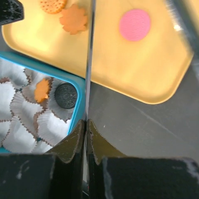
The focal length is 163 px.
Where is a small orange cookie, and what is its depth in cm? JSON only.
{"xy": [41, 90], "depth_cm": 27.9}
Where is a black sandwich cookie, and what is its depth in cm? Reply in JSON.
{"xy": [66, 95], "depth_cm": 28.1}
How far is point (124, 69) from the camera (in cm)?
26.4
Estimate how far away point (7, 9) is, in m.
0.136
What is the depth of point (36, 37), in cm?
28.2
